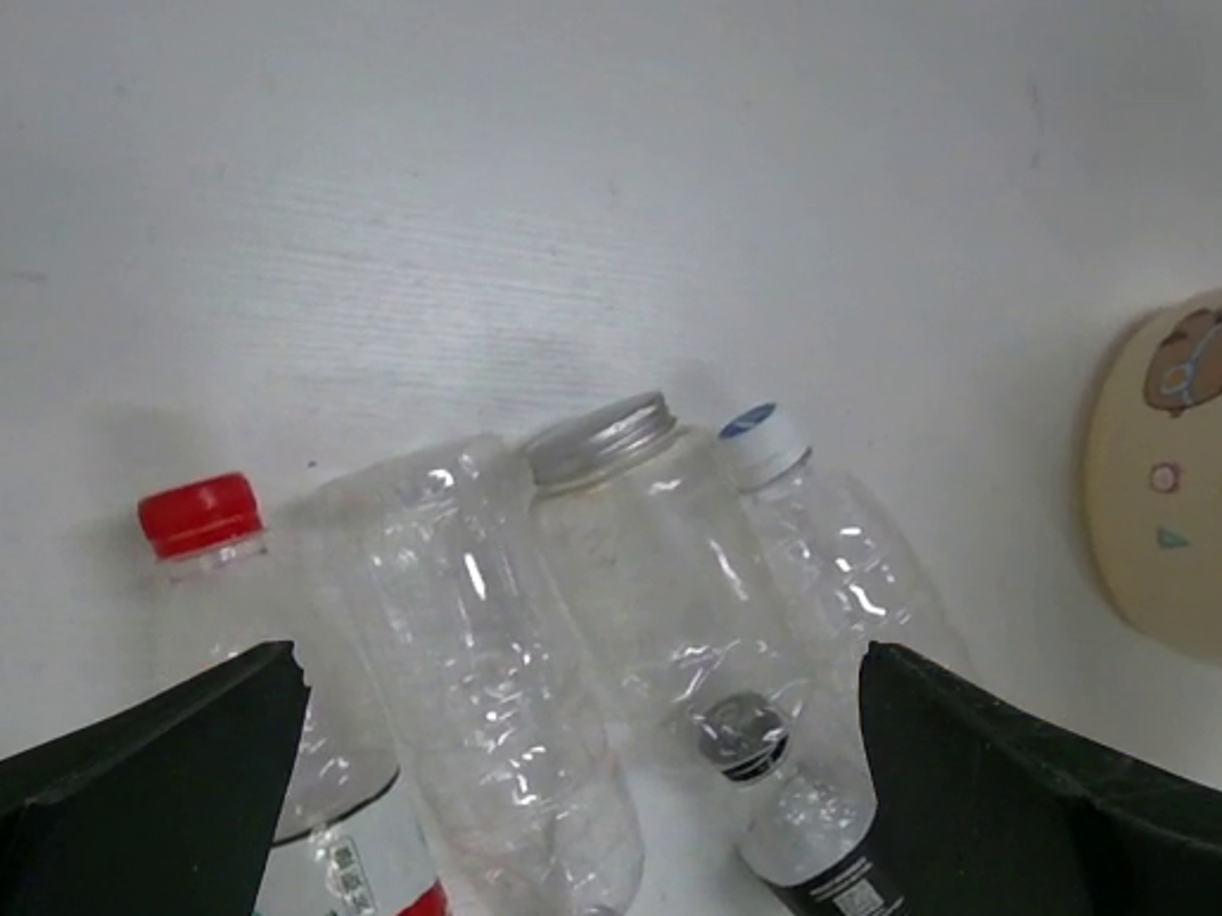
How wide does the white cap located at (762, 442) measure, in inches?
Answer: Best guess: 1.2 inches.
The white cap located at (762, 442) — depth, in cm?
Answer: 34.8 centimeters, roughly.
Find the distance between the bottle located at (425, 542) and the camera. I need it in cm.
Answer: 33.4 centimeters, roughly.
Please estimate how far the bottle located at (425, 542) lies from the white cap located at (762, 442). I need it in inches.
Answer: 5.1 inches
